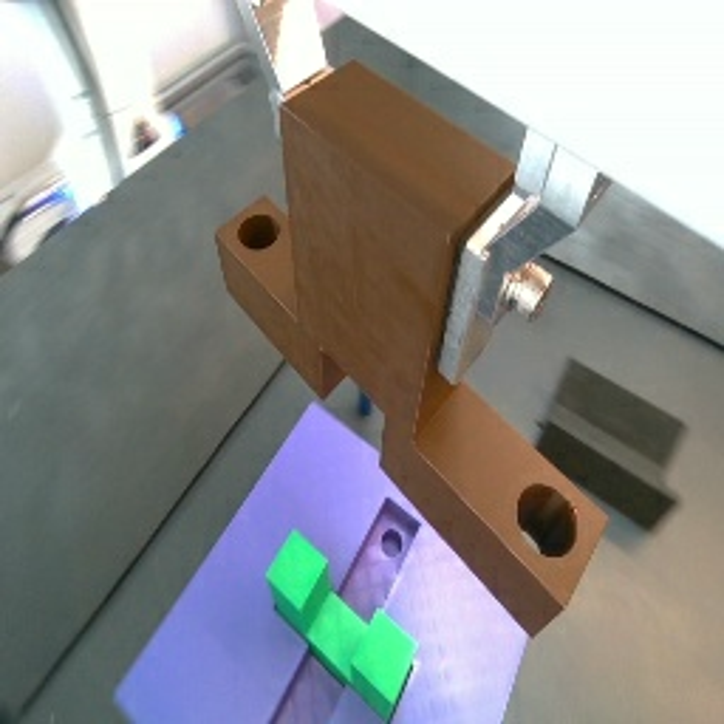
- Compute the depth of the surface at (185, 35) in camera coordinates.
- About 87.8 centimetres
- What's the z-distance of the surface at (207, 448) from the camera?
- About 44.8 centimetres
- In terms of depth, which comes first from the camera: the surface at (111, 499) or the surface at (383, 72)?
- The surface at (111, 499)
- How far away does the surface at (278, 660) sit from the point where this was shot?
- About 31.7 centimetres
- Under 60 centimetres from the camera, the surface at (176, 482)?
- Yes
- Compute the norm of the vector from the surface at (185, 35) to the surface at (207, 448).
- About 73.0 centimetres
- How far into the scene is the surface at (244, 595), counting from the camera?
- About 33.9 centimetres
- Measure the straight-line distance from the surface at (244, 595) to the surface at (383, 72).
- About 56.0 centimetres
